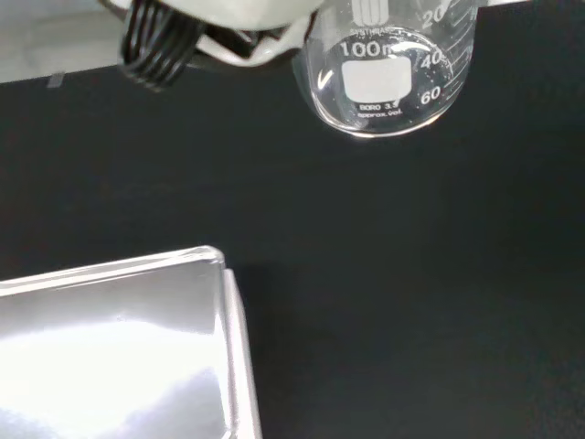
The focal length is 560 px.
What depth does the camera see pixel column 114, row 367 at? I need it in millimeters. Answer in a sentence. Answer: The range from the camera to pixel column 114, row 367 is 352 millimeters.
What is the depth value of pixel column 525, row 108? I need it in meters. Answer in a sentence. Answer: Pixel column 525, row 108 appears at a camera distance of 0.583 meters.
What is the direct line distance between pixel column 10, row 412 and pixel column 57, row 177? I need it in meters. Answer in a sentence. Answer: The direct distance between pixel column 10, row 412 and pixel column 57, row 177 works out to 0.284 meters.
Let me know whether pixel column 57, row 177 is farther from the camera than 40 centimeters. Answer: yep
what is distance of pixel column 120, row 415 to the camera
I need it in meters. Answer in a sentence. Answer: In this image, the depth of pixel column 120, row 415 is roughly 0.328 meters.
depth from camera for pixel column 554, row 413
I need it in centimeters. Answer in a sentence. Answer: The z-distance from the camera to pixel column 554, row 413 is 35.3 centimeters.
